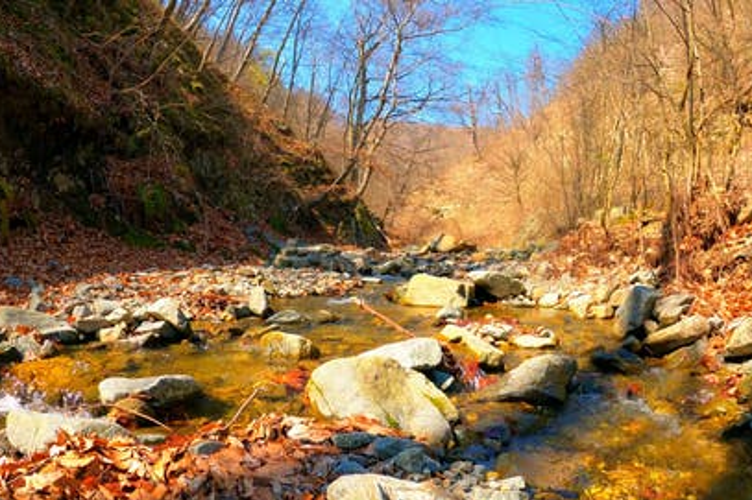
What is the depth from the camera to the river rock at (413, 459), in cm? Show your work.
Opposite edges: (391, 461), (441, 464)
Physical size parallel to the image plane ≈ 29.2 cm
Apparent size = √((441 − 391)² + (464 − 461)²) = 50 px
Focal length ≈ 600 px
Depth = focal length × physical size / apparent size = 600 × 29.2 / 50 = 350.4 cm
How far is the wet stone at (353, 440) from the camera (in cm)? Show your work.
Opposite edges: (330, 440), (376, 436)
Physical size parallel to the image plane ≈ 27.6 cm
Apparent size = √((376 − 330)² + (440 − 436)²) = 46 px
Depth = focal length × physical size / apparent size = 600 × 27.6 / 46 = 360.0 cm
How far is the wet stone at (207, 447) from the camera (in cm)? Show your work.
Opposite edges: (188, 448), (225, 445)
Physical size parallel to the image plane ≈ 19.2 cm
Apparent size = √((225 − 188)² + (448 − 445)²) = 37 px
Depth = focal length × physical size / apparent size = 600 × 19.2 / 37 = 311.4 cm
